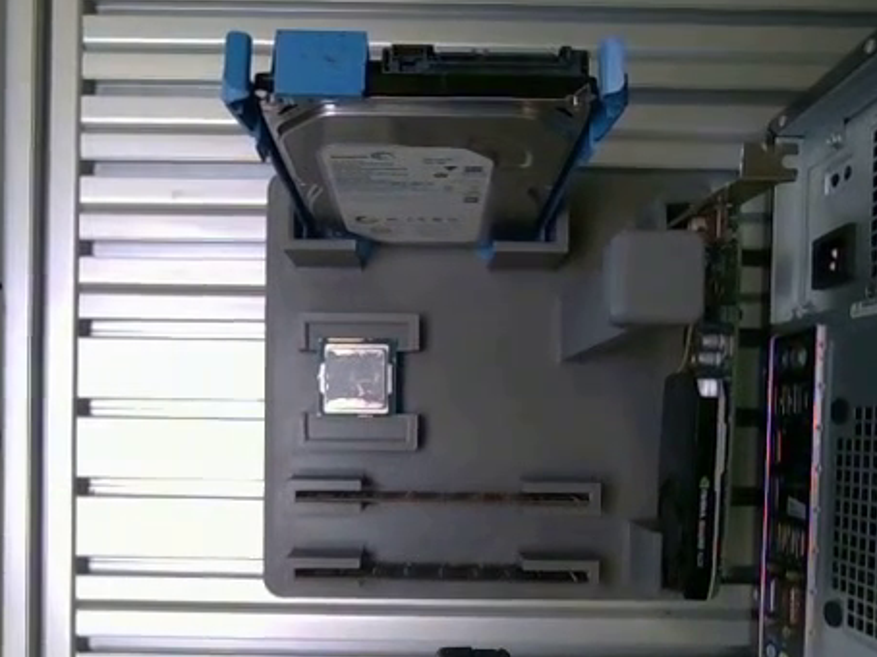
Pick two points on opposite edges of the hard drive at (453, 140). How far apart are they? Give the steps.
Physical size ≈ 11.0 cm
Edge pixels: (254, 133), (594, 146)
Size in pixels = √((594 - 254)² + (146 - 133)²) = 340 px
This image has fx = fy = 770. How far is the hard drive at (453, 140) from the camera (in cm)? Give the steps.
Distance from the camera = focal length × physical size / size in pixels = 770 × 11.0 / 340 = 24.9 cm
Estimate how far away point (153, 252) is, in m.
0.377
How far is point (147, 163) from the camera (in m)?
0.377
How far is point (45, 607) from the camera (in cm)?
38.0
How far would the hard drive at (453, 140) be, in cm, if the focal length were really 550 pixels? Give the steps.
Distance from the camera = focal length × physical size / size in pixels = 550 × 11.0 / 340 = 17.8 cm
